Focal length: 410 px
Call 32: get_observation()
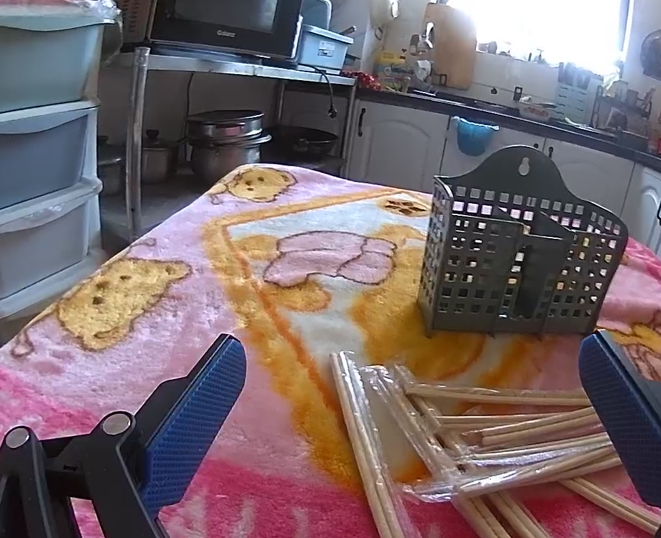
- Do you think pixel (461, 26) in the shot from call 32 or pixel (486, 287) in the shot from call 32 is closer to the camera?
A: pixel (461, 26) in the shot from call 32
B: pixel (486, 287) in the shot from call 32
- B
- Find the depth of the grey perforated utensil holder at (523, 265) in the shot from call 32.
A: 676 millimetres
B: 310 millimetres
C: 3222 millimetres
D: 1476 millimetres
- B
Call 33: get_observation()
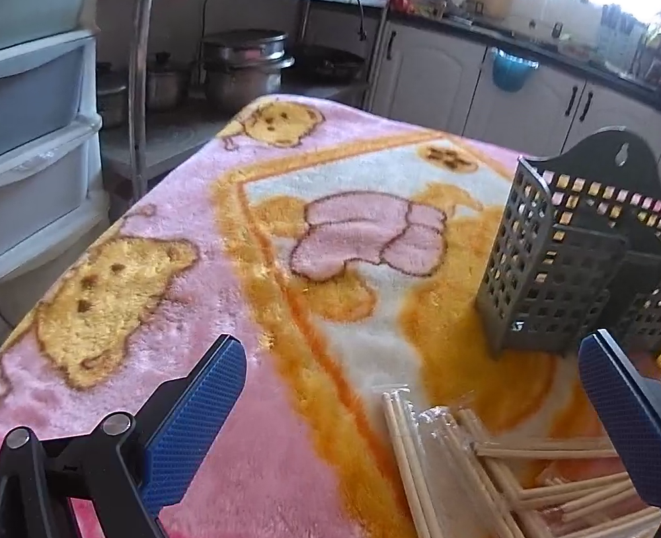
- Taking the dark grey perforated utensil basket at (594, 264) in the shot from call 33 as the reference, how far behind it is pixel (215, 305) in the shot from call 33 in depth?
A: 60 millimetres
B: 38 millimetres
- A
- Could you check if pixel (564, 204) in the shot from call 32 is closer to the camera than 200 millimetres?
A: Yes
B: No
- B
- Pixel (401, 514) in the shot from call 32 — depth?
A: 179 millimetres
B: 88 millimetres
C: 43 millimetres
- A
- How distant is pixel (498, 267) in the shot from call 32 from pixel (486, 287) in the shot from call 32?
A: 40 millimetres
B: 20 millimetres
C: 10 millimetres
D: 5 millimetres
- B
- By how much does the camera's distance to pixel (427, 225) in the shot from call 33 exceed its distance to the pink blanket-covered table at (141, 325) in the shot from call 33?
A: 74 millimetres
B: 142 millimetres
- B
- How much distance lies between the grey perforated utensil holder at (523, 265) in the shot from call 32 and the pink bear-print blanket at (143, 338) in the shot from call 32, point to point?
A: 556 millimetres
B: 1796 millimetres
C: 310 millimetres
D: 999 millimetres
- C
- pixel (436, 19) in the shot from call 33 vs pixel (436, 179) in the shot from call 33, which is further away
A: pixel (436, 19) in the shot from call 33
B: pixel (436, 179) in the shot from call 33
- A
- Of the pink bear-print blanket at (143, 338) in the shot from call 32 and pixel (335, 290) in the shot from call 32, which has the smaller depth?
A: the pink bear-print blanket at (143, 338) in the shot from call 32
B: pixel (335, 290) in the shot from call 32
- A
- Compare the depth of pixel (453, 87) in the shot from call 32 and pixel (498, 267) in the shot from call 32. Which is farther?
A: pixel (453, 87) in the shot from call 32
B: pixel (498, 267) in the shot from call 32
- A
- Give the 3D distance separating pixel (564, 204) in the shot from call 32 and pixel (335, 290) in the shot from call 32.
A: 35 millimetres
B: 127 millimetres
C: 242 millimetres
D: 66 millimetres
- C
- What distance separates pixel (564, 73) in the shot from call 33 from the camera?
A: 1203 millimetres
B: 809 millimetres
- A
